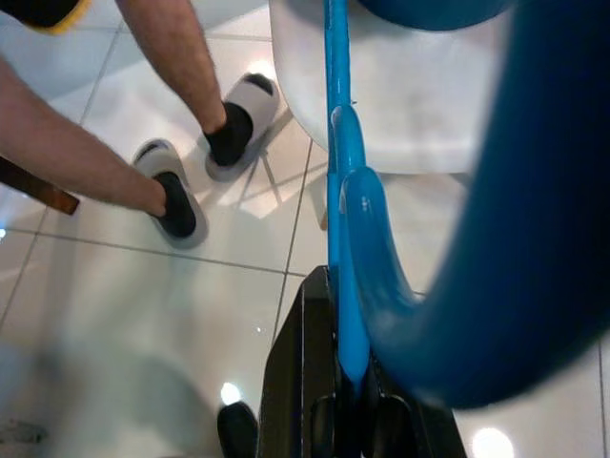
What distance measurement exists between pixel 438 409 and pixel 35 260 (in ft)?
3.300

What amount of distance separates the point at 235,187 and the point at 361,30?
48.2 cm

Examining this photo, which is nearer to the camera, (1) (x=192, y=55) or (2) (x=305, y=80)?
(2) (x=305, y=80)

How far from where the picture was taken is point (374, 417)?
67 millimetres

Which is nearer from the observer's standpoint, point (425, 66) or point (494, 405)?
point (494, 405)

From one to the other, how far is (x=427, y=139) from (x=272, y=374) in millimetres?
379

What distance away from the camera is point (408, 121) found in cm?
41.1

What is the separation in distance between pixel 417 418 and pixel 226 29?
1.134m

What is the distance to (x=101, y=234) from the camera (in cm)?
85.3

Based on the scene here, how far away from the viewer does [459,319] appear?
57 millimetres

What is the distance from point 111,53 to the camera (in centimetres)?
102.2

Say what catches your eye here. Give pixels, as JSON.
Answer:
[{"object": "blue plastic hanger", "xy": [335, 172]}]

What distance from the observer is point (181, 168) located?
86.9cm

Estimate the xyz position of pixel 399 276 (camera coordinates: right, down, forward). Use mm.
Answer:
(17, 9, 68)

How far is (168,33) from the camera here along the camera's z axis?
21.93 inches

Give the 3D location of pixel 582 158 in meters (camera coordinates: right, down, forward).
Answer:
(0.033, -0.007, 0.045)

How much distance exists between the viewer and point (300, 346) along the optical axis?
0.230 feet
